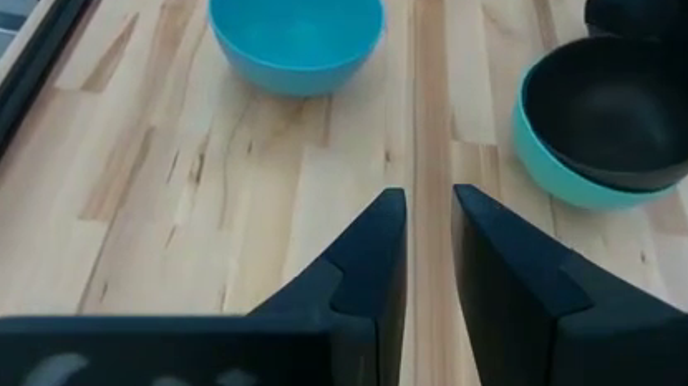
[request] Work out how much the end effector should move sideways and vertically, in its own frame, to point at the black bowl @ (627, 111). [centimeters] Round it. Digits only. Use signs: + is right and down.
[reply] [19, 9]
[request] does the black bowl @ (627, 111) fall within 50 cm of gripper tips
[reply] Yep.
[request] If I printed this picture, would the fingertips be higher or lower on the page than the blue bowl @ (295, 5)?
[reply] Lower.
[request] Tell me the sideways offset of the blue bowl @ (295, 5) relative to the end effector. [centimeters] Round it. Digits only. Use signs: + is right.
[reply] -9
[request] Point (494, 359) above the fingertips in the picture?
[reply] Nope.
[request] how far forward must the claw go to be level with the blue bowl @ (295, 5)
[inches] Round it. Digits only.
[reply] 17
